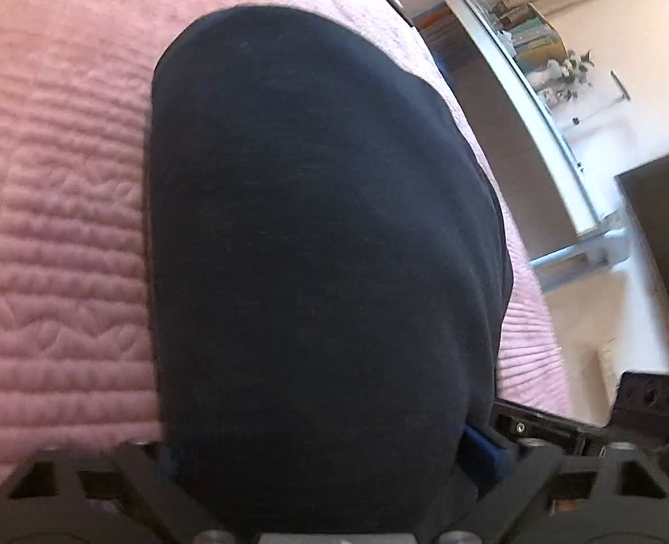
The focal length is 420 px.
[request] How far back from the lens is pixel (574, 62) (feet)?
[reply] 5.4
[request] So which is further, pixel (50, 168) or pixel (612, 330)?
[reply] pixel (612, 330)
[request] Report the depth value at pixel (637, 330). (in feet)
[reply] 4.7
[request] Tell me how far it is between pixel (637, 330) and pixel (1, 307). (in feet)
[reply] 6.3
[request] the depth at pixel (600, 329) (feet)?
[reply] 5.1
[request] What depth would a depth sensor at the camera report for pixel (68, 71) (feet)?
[reply] 0.5
